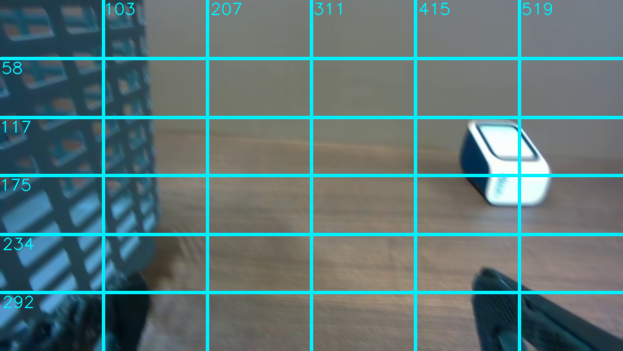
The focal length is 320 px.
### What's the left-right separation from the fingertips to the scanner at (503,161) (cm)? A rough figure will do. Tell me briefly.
Something like 27 cm right.

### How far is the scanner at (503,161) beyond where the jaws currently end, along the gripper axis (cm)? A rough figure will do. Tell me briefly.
Approximately 34 cm.

